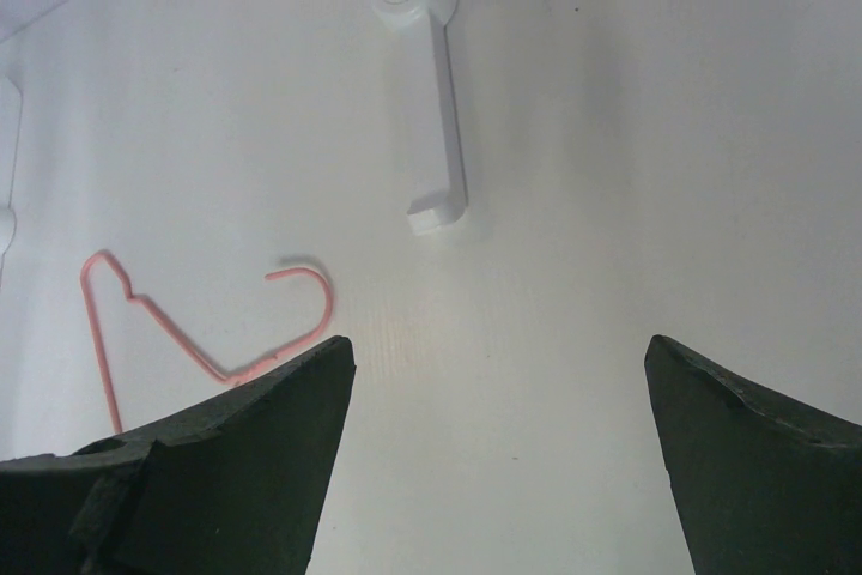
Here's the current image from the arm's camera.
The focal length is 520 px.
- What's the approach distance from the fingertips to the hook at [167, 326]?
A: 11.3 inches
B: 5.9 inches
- B
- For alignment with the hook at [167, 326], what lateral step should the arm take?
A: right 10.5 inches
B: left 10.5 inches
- B
